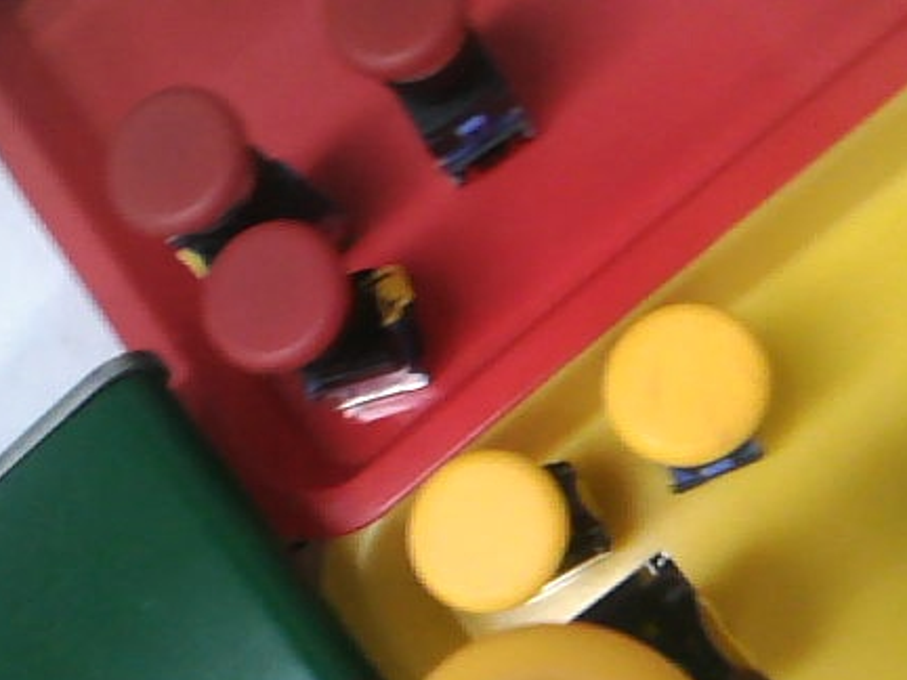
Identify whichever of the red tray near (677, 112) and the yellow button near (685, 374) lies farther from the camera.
the red tray
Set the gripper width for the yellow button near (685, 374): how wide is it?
roughly 3.8 centimeters
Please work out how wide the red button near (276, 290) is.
roughly 3.6 centimeters
